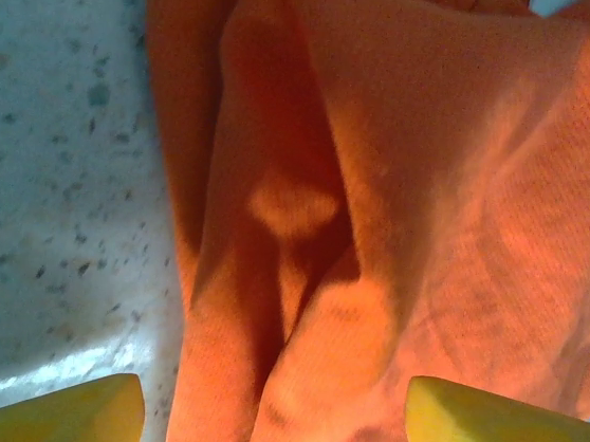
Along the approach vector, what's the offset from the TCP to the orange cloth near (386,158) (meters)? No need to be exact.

0.02 meters

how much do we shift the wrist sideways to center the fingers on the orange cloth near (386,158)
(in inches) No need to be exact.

right: 1 inch

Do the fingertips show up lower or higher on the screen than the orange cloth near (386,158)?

lower

